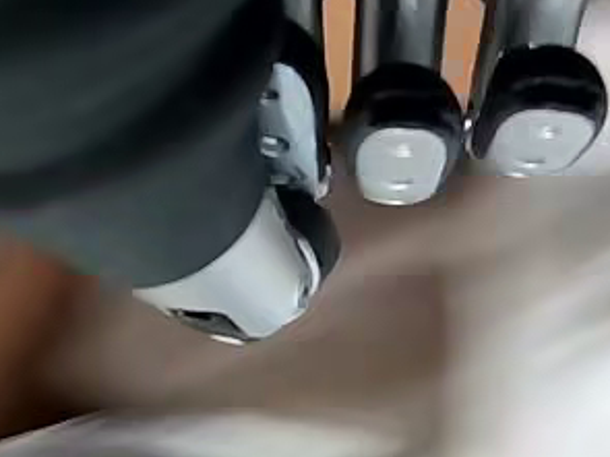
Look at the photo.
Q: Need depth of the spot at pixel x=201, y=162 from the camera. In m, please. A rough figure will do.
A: approx. 0.07 meters
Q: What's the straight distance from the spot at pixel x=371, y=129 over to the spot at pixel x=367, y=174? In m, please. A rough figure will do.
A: approx. 0.01 meters
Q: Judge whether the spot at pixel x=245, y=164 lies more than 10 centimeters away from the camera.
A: no
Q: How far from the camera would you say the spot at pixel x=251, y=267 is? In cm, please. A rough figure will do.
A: approx. 10 centimeters
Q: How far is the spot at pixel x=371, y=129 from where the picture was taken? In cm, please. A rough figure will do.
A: approx. 11 centimeters
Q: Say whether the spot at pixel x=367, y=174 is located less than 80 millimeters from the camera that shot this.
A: no
